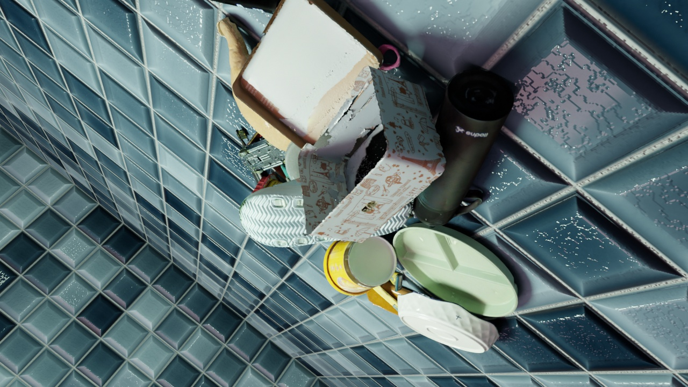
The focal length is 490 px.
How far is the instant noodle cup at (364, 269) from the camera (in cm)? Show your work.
Opposite edges: (323, 265), (396, 265)
Physical size ≈ 13.6 cm
Apparent size = 396 − 323 = 73 px
Distance from the camera = focal length × physical size / apparent size = 490 × 13.6 / 73 = 91.3 cm
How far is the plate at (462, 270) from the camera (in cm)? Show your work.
Opposite edges: (393, 238), (517, 300)
Physical size ≈ 23.6 cm
Apparent size = √((517 − 393)² + (300 − 238)²) = 139 px
Distance from the camera = focal length × physical size / apparent size = 490 × 23.6 / 139 = 83.2 cm
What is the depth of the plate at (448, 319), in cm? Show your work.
Opposite edges: (397, 304), (496, 340)
Physical size ≈ 20.5 cm
Apparent size = √((496 − 397)² + (340 − 304)²) = 105 px
Distance from the camera = focal length × physical size / apparent size = 490 × 20.5 / 105 = 95.7 cm
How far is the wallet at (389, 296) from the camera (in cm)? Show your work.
Opposite edges: (366, 294), (397, 309)
Physical size ≈ 7.9 cm
Apparent size = √((397 − 366)² + (309 − 294)²) = 34 px
Distance from the camera = focal length × physical size / apparent size = 490 × 7.9 / 34 = 113.9 cm
